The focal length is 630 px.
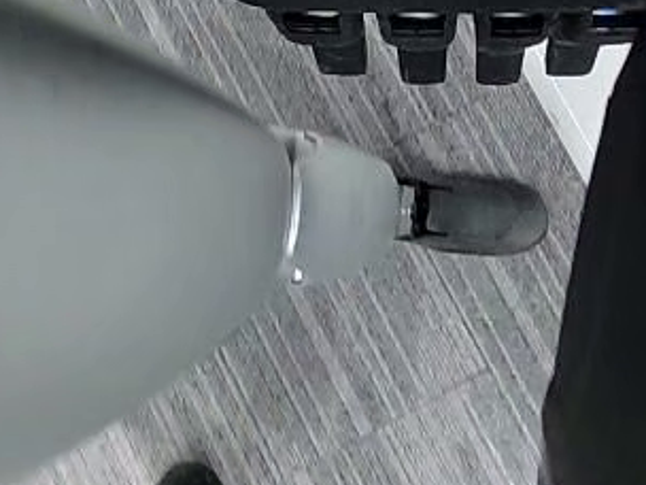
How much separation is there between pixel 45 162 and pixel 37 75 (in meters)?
0.012

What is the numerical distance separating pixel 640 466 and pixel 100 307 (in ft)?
0.267

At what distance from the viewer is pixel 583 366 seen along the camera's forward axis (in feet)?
0.235

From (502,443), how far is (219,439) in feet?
0.855

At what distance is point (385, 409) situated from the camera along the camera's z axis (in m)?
0.599

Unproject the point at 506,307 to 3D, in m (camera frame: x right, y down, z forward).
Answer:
(0.164, 0.059, 0.558)

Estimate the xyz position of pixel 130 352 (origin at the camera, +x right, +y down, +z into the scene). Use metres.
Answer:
(-0.031, 0.018, 0.119)

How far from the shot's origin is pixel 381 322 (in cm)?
59.1

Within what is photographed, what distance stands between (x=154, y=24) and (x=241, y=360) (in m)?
0.334

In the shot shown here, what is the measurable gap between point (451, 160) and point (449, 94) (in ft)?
0.198

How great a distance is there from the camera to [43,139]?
0.315 feet

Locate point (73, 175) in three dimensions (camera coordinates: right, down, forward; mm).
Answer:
(-35, -10, 100)

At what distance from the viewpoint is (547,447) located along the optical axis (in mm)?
86

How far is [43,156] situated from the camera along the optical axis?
96mm

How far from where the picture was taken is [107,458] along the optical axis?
26.73 inches

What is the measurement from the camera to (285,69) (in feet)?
1.991

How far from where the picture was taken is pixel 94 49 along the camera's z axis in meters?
0.109

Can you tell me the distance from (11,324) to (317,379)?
1.747 feet
